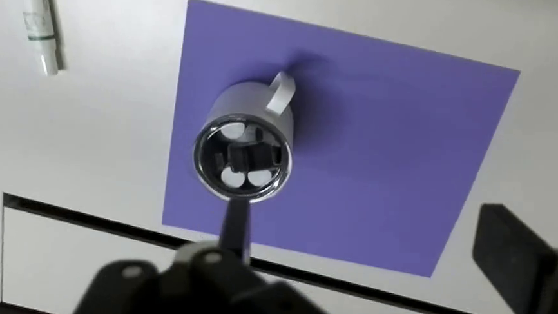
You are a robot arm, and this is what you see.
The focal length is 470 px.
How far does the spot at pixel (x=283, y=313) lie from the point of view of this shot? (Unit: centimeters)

9.0

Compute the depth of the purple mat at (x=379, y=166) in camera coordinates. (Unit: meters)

0.507

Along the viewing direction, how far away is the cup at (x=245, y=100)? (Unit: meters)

0.415

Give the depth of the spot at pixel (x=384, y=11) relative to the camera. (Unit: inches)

17.3

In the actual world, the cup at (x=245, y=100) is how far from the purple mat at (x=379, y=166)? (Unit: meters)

0.175

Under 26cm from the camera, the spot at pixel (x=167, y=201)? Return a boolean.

False

